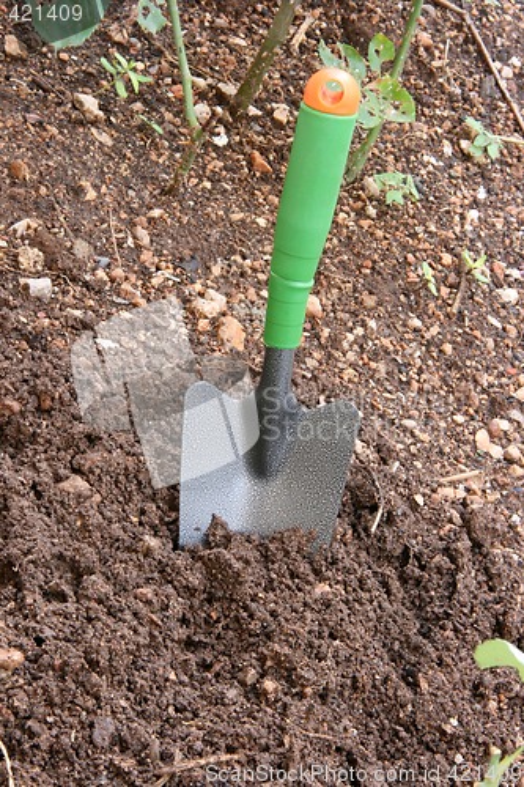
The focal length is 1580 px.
<question>Which one is farther, camera-wise: the orange cap on handle near (332, 92) or the garden trowel near (269, 422)?
(A) the garden trowel
(B) the orange cap on handle</question>
<answer>A</answer>
<question>Which one is farther, camera-wise: the green sprout near (378, 87) or the green plastic handle near (309, 205)?
(A) the green sprout
(B) the green plastic handle</question>
<answer>A</answer>
<question>Judging by the image, how wide do you think the garden trowel near (269, 422) is?
(A) 8 cm
(B) 12 cm</question>
<answer>A</answer>
<question>Give me the width of the green sprout near (378, 87), please. Roughly is fine.</question>
<answer>4 cm</answer>
<question>How wide must the gripper open to fit around the orange cap on handle near (332, 92)?
(A) 2 cm
(B) 1 cm</question>
<answer>A</answer>
